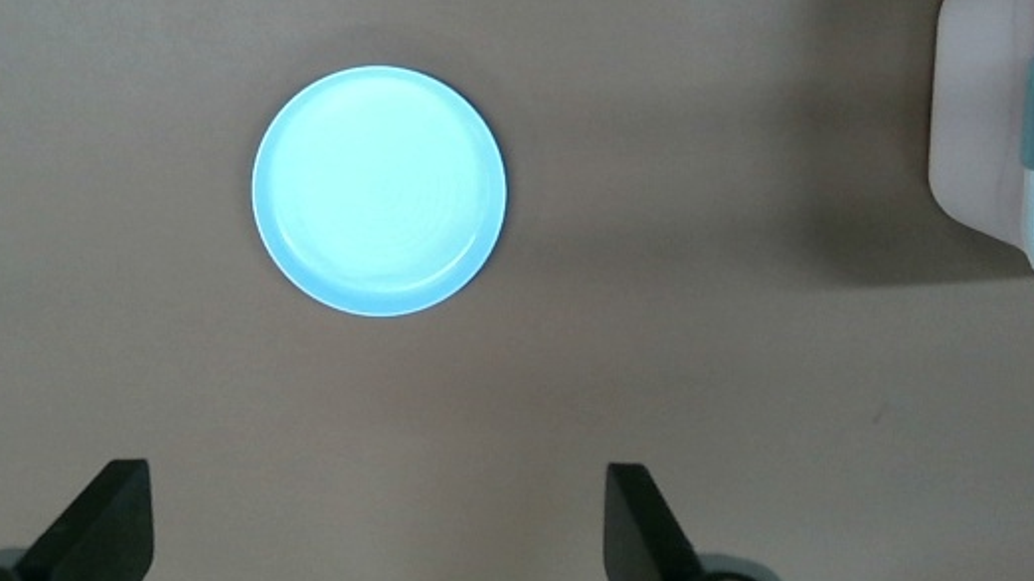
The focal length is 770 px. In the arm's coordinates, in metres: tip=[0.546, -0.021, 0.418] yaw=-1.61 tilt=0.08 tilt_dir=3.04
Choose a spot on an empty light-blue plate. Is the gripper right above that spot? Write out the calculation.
Empty light-blue plate: at (382, 192)
Spot straight below the gripper: (415, 202)
Gap right in the picture ~ -0.023 m
Gap up in the picture ~ 0.008 m
Picture right, in the arm's axes = (cos(yaw), sin(yaw)) = (cos(-1.61), sin(-1.61)) = (-0.039, -0.999)
Picture up, in the arm's axes = (-sin(yaw), cos(yaw)) = (0.999, -0.039)
Move = gap right * picture right + gap up * picture up = -0.023 * (-0.039, -0.999) + 0.008 * (0.999, -0.039) = (0.009, 0.023) m
Goal = tip + move = (0.546, -0.021) + (0.009, 0.023) = (0.555, 0.002) m
Length of the move = sqrt(0.009**2 + 0.023**2) = 0.025 m
Lined up (within 0.02 m)? 0.025 >= 0.02, so no
